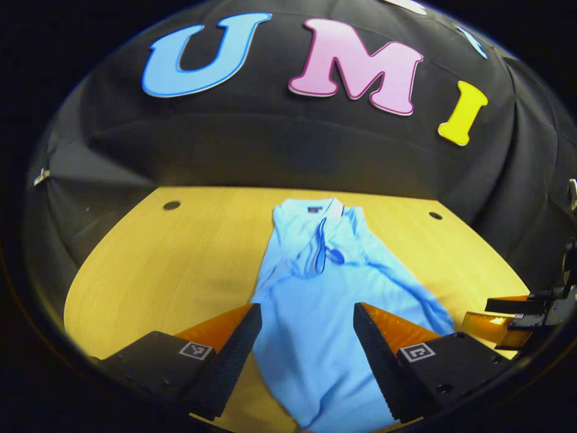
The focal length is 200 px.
Operator: Find out if the light blue cotton polo shirt at <317, 300> is farther than 10 centimetres from the camera
Answer yes or no.
Robot: Yes.
